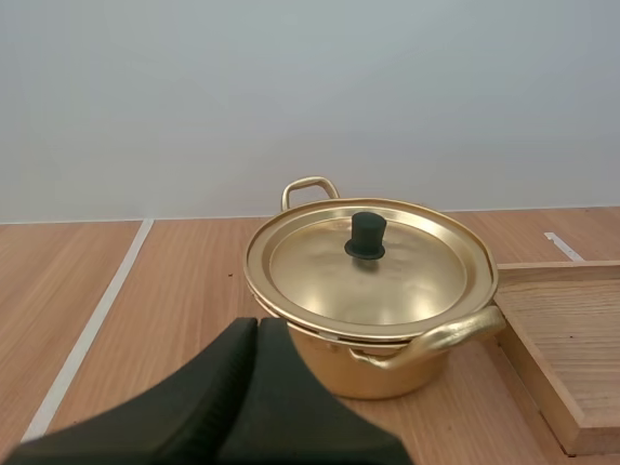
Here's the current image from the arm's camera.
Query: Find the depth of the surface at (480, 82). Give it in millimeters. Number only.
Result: 438
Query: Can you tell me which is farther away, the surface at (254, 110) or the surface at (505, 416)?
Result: surface at (254, 110)
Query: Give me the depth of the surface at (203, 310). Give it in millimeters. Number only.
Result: 353
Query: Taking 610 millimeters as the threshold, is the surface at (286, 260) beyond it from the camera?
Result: no
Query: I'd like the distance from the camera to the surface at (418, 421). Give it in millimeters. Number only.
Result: 262
